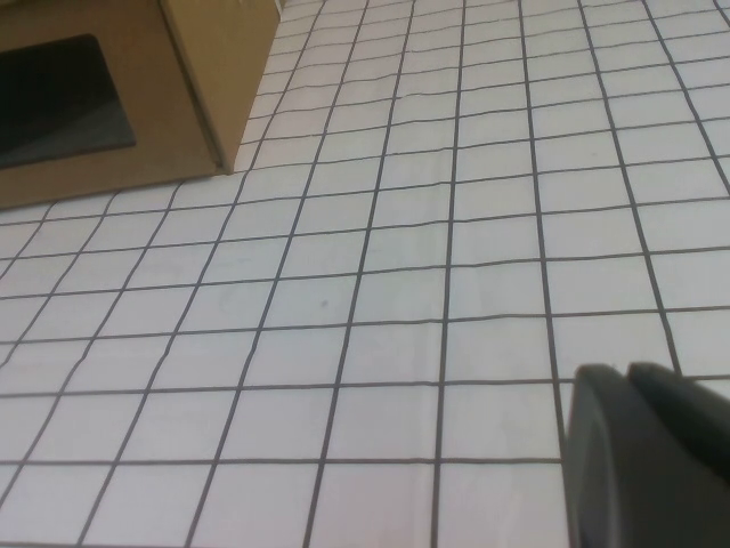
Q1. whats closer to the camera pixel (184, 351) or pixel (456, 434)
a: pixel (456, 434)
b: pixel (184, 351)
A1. a

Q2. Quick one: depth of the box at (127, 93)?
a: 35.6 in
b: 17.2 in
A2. b

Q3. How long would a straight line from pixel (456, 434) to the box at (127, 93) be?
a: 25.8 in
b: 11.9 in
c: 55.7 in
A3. b

